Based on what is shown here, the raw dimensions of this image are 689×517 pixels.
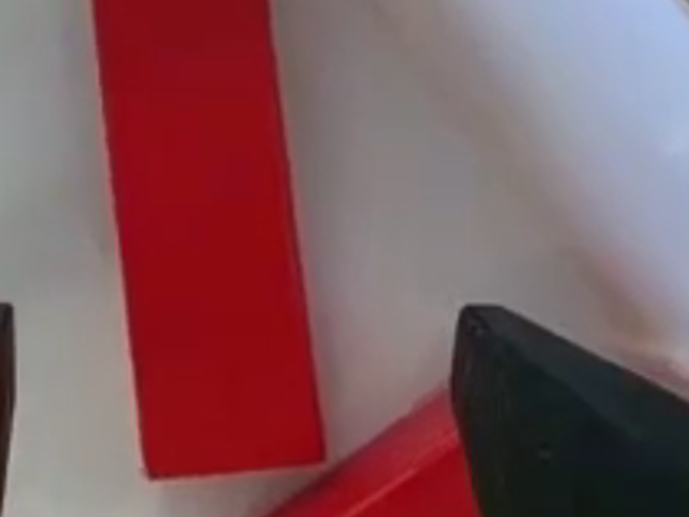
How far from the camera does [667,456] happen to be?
80 mm

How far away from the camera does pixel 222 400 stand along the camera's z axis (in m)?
0.174

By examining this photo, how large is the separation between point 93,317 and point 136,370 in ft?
0.057

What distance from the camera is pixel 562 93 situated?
0.148m

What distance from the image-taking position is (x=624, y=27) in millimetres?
122

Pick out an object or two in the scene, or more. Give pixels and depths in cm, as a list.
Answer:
- red bar (199, 189): 17.4 cm

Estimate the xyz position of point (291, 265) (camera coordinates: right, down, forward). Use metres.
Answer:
(-0.009, 0.001, 0.175)

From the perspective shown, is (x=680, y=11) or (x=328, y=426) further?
(x=328, y=426)

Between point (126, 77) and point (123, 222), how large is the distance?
24 millimetres

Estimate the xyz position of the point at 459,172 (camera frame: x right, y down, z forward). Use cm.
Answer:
(1.9, -1.5, 19.0)

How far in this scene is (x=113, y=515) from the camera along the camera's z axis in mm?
184

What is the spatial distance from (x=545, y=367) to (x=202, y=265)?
8.9 cm

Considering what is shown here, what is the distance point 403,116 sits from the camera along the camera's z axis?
0.190 meters

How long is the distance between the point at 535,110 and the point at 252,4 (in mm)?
49

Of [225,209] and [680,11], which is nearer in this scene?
[680,11]

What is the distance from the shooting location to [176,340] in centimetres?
17.3

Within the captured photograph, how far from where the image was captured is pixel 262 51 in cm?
17.5
